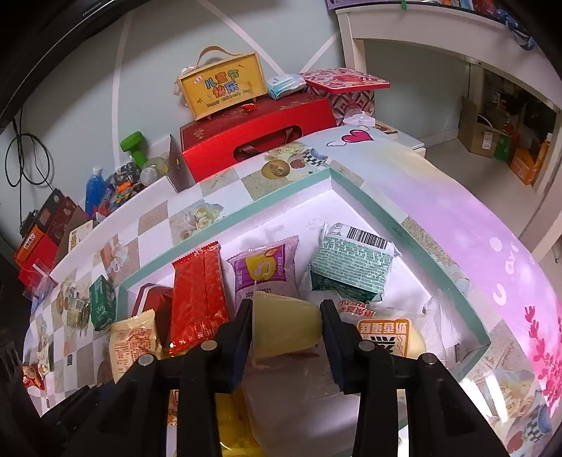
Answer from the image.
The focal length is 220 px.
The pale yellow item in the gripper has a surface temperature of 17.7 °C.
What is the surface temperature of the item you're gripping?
17.7 °C
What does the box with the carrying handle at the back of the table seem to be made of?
It seems to be made of cardboard.
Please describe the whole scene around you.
A table with a colourful patterned cover holds an open, pale box with a green rim, filled with wrapped snacks, and my gripper is holding a pale yellow item over it. Gift-style boxes, bottles and other small items are gathered toward the back and left of the table. Behind it are a grey wall and a white piece of furniture with things stored underneath.
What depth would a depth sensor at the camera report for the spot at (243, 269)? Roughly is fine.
17 centimetres
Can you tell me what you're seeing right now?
I see my black gripper holding a pale yellow item above an open box of packaged snacks on a table with a patterned cover.
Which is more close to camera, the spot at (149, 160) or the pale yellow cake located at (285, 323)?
the pale yellow cake located at (285, 323)
